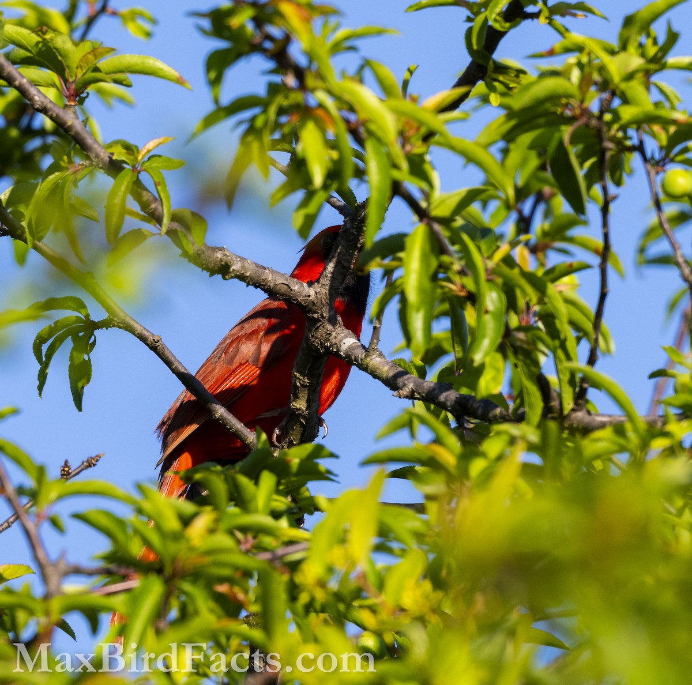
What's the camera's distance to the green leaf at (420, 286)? about 51.2cm
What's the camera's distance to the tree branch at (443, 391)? about 60.9cm
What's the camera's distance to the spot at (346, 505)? about 47.1cm
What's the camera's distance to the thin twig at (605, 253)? about 53.5cm
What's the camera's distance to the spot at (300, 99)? about 49.0cm
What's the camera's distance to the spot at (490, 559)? about 43.1cm
